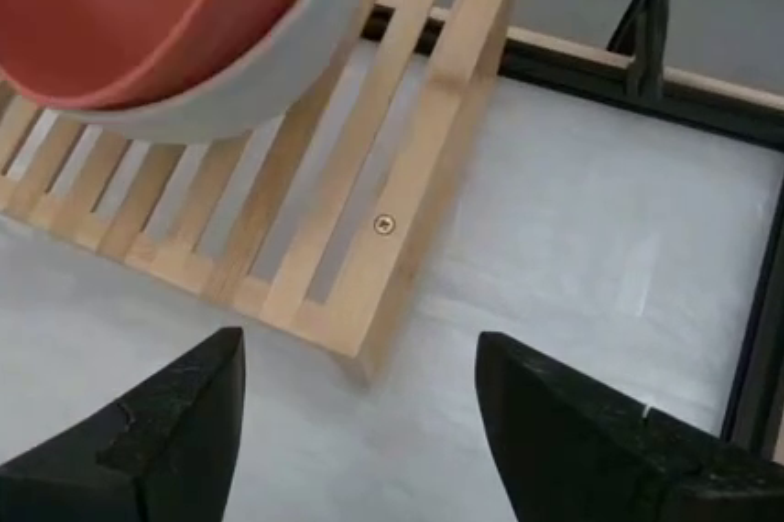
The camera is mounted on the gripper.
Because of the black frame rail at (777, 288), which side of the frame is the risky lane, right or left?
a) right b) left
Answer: a
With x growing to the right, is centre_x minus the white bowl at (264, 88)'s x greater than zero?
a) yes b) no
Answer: a
